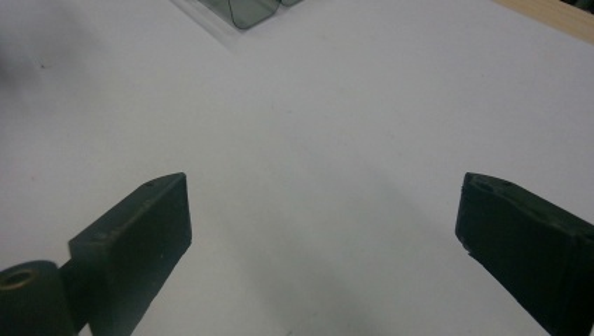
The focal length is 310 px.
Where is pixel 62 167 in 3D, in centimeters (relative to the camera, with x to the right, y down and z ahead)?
(-18.2, 0.0, 23.5)

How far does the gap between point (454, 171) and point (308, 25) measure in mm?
206

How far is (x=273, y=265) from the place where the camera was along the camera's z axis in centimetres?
19.2

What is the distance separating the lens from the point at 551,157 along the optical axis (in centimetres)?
22.8

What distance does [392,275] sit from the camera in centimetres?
18.7

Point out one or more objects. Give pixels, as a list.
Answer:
- box (245,11)

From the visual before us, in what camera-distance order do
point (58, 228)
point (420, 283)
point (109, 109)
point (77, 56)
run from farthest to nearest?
point (77, 56), point (109, 109), point (58, 228), point (420, 283)

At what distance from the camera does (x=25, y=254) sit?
0.199 m

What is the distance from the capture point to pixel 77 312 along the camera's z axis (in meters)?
0.061

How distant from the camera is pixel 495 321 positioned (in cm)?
17.3

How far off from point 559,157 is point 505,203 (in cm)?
21.0

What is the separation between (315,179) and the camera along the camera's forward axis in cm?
22.2

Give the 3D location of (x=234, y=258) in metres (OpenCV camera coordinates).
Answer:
(-0.040, 0.058, 0.194)

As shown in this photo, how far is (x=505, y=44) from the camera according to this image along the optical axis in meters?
0.294

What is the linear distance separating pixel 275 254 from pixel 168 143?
0.126 meters

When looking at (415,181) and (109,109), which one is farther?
(109,109)

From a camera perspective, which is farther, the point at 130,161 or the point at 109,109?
the point at 109,109

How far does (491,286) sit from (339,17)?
0.280 metres
